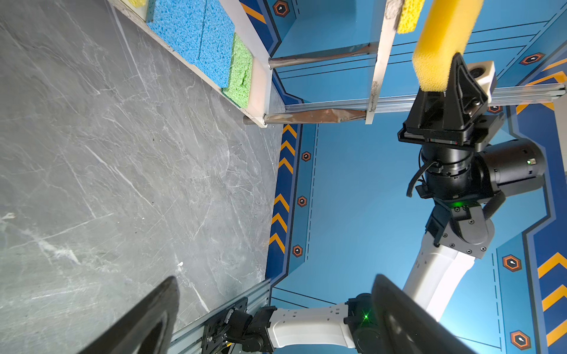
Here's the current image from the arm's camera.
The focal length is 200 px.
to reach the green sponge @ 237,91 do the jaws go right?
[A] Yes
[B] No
B
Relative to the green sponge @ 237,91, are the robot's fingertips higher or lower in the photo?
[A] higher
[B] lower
B
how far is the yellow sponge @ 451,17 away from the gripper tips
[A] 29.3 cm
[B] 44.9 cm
A
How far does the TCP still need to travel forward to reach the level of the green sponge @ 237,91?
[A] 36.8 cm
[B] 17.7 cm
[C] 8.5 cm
A
